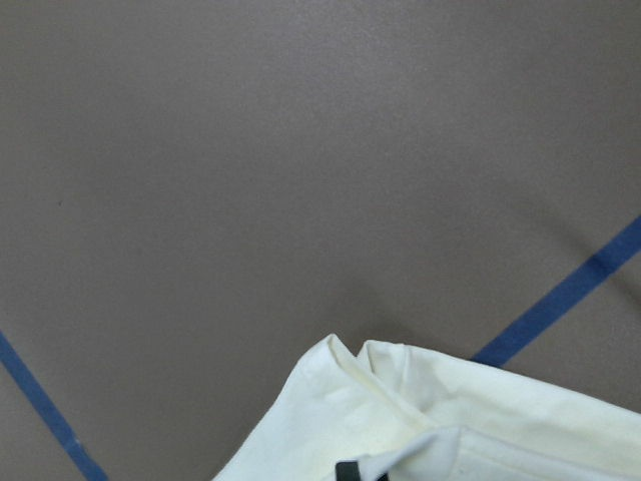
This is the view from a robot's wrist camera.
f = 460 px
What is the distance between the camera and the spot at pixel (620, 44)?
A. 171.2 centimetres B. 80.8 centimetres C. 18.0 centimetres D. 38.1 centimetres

C

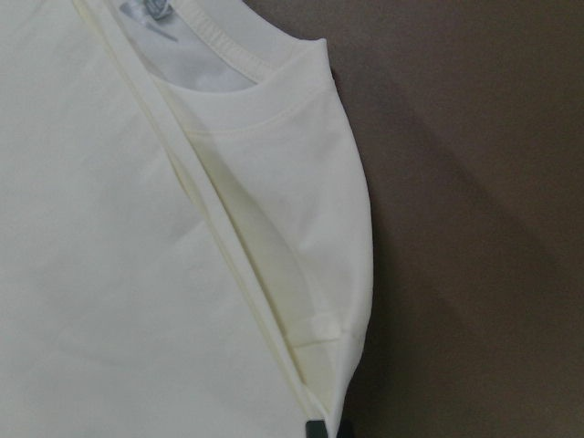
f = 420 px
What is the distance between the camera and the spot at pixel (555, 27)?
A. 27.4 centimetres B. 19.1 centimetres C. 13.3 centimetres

B

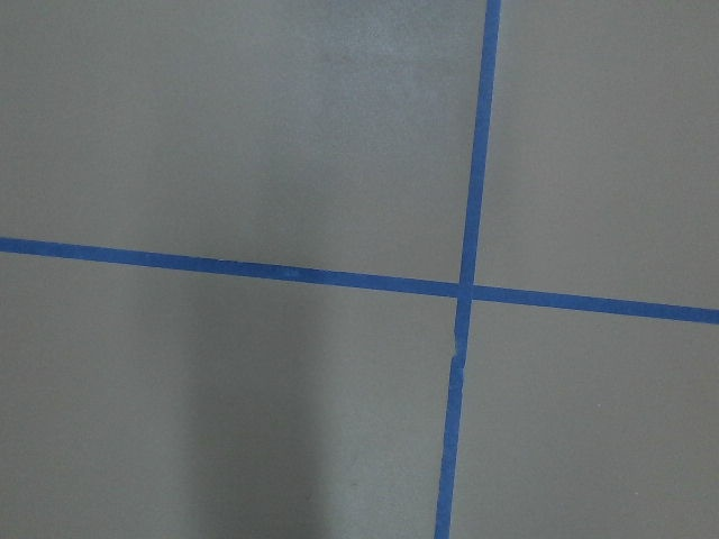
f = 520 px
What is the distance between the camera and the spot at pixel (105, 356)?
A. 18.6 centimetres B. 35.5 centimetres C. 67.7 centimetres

B

